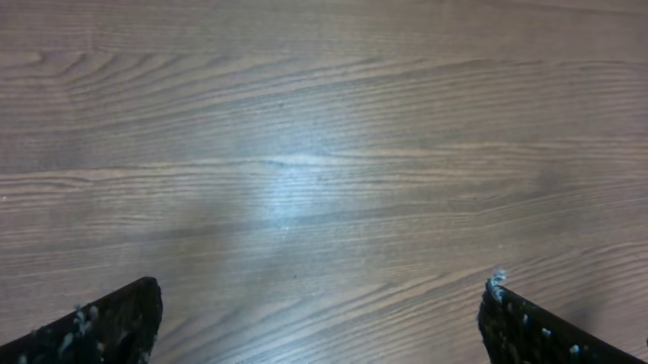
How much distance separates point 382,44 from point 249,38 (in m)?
0.17

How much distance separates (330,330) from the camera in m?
0.37

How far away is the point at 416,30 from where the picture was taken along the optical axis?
1.442 feet

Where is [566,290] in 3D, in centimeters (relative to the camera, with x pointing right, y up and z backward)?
(33.8, -15.2, -45.6)

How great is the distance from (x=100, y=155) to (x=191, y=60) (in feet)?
0.46

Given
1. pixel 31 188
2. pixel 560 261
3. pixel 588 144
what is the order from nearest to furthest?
pixel 31 188
pixel 560 261
pixel 588 144

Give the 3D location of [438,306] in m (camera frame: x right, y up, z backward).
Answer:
(0.142, -0.155, -0.408)

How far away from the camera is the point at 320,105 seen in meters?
0.40

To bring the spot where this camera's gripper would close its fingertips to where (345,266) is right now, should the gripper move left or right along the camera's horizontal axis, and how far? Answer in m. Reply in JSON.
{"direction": "right", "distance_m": 0.025}

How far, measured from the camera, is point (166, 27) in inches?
14.28

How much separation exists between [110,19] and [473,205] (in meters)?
0.48

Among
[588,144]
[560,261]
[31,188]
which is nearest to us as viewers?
[31,188]

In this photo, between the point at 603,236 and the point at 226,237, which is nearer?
the point at 226,237

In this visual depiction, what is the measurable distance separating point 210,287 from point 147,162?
14.8cm

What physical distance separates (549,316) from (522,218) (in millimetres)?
441

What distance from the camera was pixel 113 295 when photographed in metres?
0.08

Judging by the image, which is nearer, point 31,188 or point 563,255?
point 31,188

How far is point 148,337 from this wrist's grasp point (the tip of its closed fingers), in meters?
0.05

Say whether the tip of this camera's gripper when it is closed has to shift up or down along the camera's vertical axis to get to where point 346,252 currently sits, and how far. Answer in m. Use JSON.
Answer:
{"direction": "down", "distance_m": 0.048}

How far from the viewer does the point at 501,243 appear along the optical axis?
0.44 m

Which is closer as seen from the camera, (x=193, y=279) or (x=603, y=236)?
(x=193, y=279)

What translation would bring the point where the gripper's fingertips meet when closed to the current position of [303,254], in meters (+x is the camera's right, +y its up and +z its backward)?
(-0.024, -0.048, -0.279)

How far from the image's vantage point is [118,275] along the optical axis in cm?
32.8

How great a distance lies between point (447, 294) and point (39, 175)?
1.534ft

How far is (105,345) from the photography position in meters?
0.07

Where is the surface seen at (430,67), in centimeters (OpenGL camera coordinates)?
(14.1, 15.5, -43.9)

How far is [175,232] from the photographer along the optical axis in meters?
0.34
